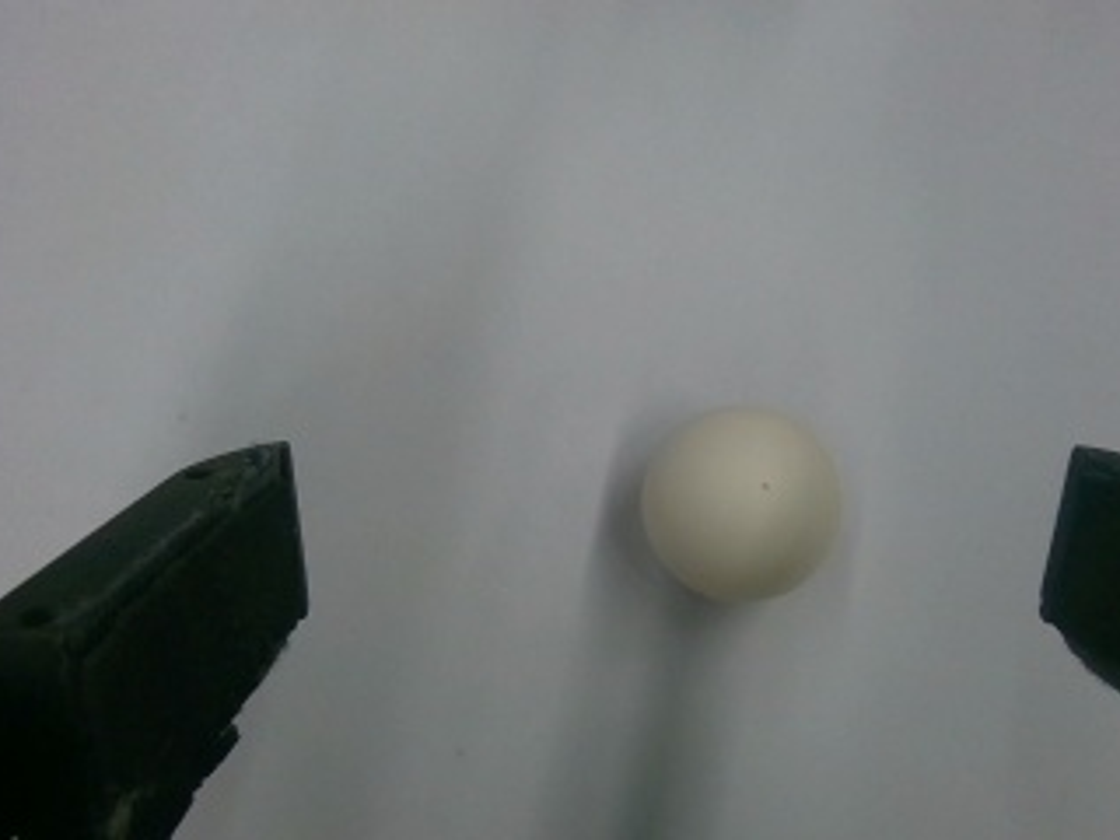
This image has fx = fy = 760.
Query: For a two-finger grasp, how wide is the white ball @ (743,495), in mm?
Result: 37
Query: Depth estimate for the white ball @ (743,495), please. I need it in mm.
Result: 136
